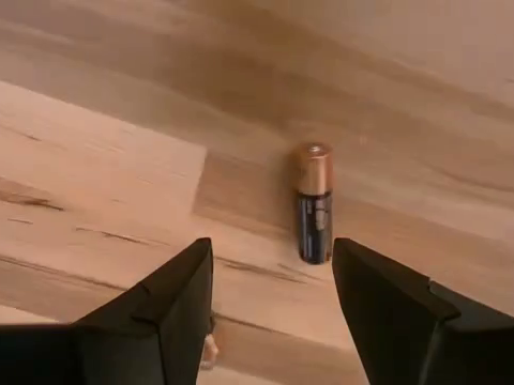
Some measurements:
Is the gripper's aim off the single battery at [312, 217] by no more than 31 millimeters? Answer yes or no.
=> yes
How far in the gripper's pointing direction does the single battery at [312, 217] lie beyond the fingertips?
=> About 3.0 centimeters along the axis.
